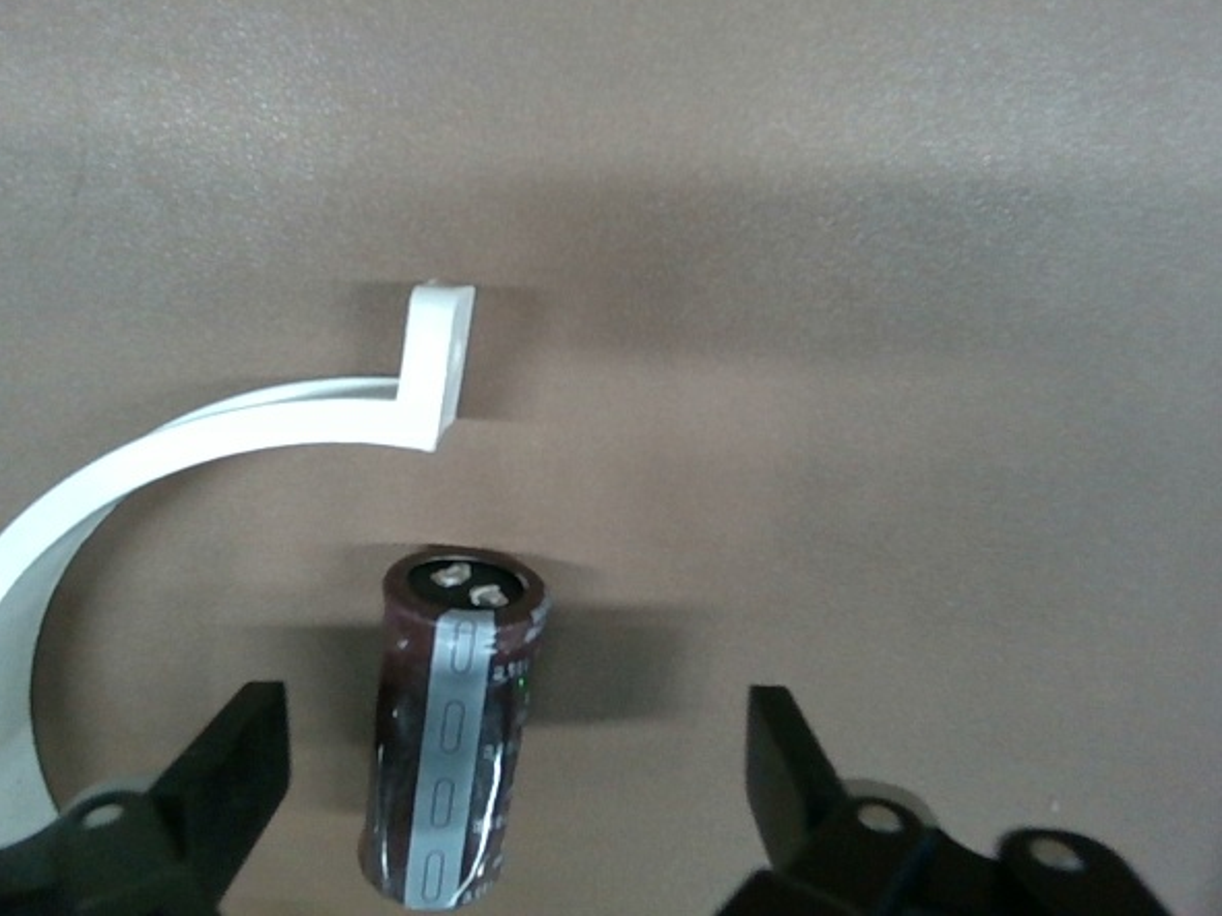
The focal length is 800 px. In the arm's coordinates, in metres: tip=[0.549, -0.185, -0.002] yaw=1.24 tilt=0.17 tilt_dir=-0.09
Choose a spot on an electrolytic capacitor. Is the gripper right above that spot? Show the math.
Electrolytic capacitor: at (455, 726)
Going straight down, the gripper lands at: (516, 731)
Offset right in the image ≈ -0.010 m
Offset up in the image ≈ 0.017 m
Image right, in the arm's axes = (cos(yaw), sin(yaw)) = (cos(1.24), sin(1.24)) = (0.325, 0.946)
Image up, in the arm's axes = (-sin(yaw), cos(yaw)) = (-0.946, 0.325)
Move = offset right × image right + offset up × image up = -0.010 × (0.325, 0.946) + 0.017 × (-0.946, 0.325) = (-0.019, -0.004) m
Target = tip + move = (0.549, -0.185) + (-0.019, -0.004) = (0.530, -0.189) m
Length of the move = √((-0.019)² + (-0.004)²) = 0.019 m
Lined up (within 0.02 m)? 0.019 < 0.02, so yes
